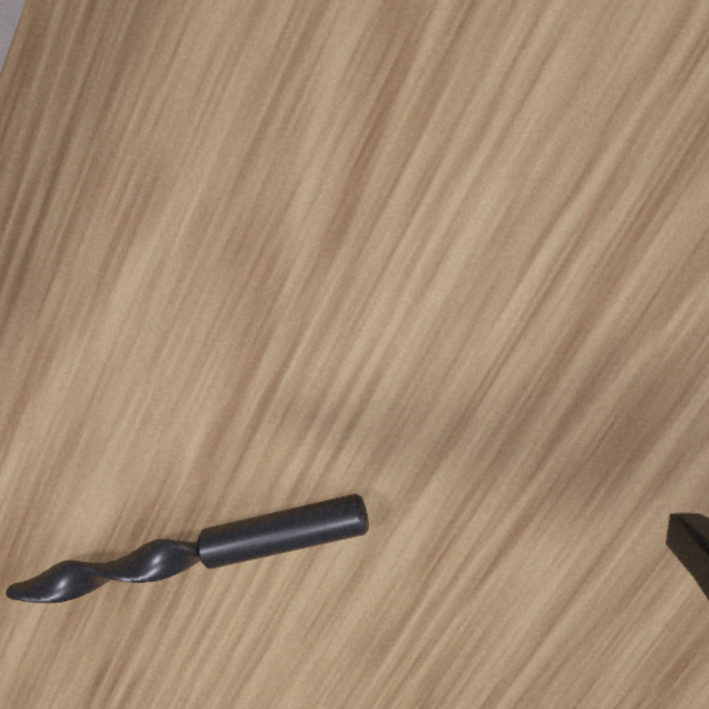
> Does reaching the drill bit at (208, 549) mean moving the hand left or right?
The drill bit at (208, 549)? left.
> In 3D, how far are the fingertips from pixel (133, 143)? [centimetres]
Distance is 10 centimetres.
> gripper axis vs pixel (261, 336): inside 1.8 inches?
yes
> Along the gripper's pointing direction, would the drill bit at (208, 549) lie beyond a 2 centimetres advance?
yes
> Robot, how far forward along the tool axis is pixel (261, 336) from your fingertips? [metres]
Pixel (261, 336) is 0.06 metres ahead.
